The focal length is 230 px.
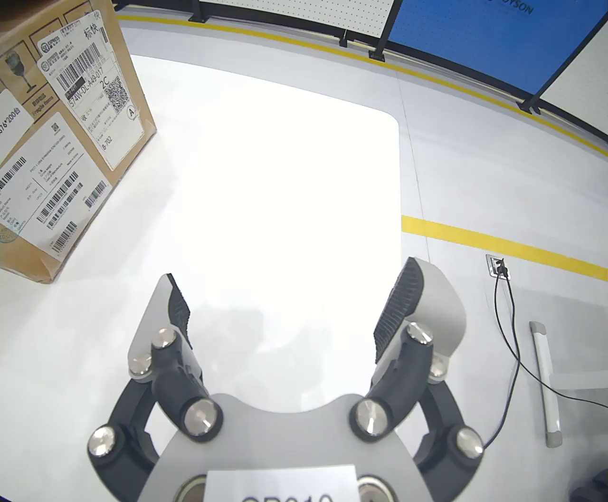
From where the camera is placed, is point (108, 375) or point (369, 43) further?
point (369, 43)

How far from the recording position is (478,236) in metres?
1.10

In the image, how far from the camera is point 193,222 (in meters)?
0.26

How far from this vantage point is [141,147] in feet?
0.95

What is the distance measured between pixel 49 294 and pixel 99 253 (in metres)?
0.06

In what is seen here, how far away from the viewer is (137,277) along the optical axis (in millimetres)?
224

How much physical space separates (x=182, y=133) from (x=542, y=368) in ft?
4.50

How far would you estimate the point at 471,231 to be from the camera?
3.679ft

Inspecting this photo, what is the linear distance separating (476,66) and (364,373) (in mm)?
2696

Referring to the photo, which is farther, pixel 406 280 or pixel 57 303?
pixel 57 303

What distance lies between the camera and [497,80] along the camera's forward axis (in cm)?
182.2

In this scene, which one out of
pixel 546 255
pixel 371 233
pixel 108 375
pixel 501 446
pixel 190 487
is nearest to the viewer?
pixel 190 487

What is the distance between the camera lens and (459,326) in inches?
2.94

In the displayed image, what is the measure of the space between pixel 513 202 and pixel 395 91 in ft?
3.57

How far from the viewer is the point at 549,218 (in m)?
1.25

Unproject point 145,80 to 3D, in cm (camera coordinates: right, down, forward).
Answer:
(-24.8, -27.4, 35.4)

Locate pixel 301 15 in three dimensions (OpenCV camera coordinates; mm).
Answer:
(25, -1872, 1727)

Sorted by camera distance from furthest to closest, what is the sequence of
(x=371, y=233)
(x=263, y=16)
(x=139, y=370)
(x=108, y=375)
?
1. (x=263, y=16)
2. (x=371, y=233)
3. (x=108, y=375)
4. (x=139, y=370)

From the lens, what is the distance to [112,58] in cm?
20.7

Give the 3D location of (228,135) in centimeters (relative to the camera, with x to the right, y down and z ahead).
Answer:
(-9.9, -15.8, 31.9)

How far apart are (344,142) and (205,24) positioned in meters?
2.36

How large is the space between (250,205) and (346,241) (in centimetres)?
12.2

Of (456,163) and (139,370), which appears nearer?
(139,370)
